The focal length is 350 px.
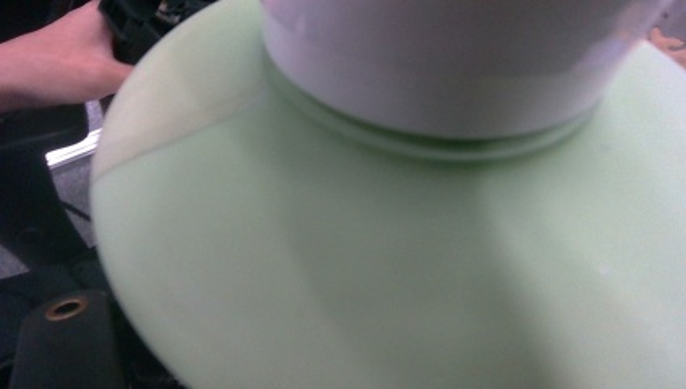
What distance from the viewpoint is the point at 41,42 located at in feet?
0.98

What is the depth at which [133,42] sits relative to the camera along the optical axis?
0.852 feet

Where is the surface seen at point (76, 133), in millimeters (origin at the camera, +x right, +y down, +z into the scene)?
(-303, -69, 398)

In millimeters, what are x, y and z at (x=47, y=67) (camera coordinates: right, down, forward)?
(-252, -108, 299)

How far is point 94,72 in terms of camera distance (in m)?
0.30

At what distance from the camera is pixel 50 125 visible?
1.261ft

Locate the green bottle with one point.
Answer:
(324,268)

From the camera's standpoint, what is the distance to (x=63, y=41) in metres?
0.30

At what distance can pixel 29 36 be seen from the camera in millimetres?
301

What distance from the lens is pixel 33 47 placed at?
0.30 meters

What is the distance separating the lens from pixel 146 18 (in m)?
0.25
